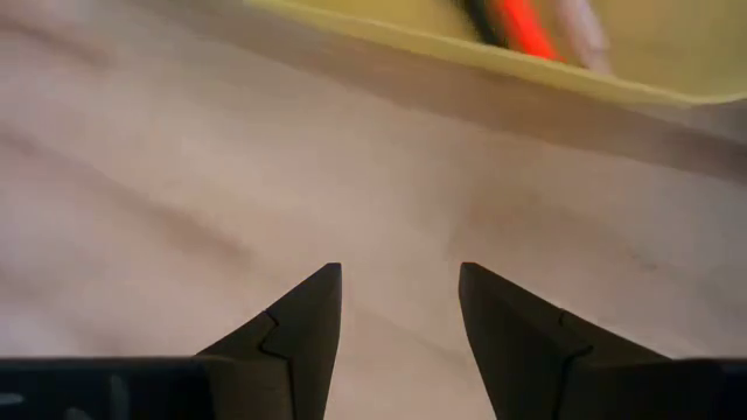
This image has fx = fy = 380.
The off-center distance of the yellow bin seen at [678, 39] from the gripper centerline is 11.6 centimeters right.
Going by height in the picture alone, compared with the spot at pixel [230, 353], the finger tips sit higher.
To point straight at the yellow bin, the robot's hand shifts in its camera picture up.
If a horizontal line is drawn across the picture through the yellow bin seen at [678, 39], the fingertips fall below it.
